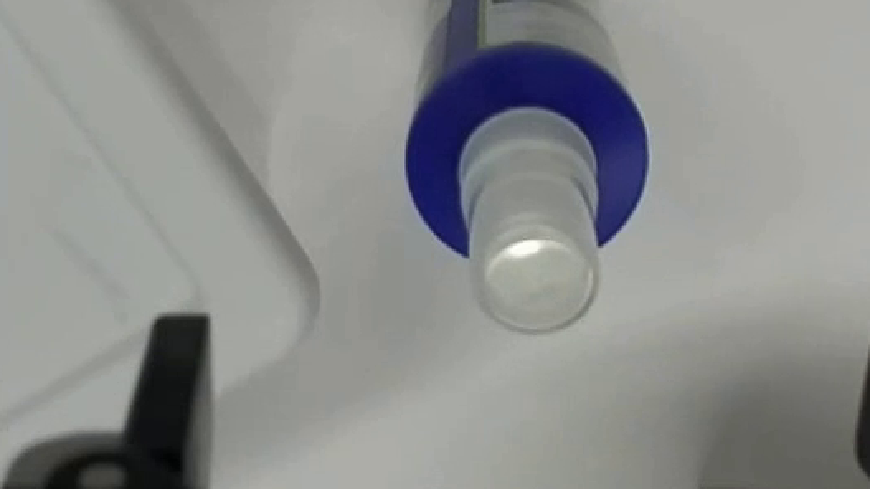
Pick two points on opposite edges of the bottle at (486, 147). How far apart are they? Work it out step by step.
True size: about 4.9 cm
Opposite edges: (408, 177), (627, 96)
Size in the image = sqrt((627 - 408)^2 + (177 - 96)^2) = 233 px
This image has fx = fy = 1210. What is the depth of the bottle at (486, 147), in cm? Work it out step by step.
Depth = focal length * true size / size in the image = 1210 * 4.9 / 233 = 25.4 cm
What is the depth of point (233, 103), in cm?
40.5
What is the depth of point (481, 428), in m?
0.443
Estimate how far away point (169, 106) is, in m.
0.284
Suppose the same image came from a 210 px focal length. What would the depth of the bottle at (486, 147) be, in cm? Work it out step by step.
Depth = focal length * true size / size in the image = 210 * 4.9 / 233 = 4.4 cm
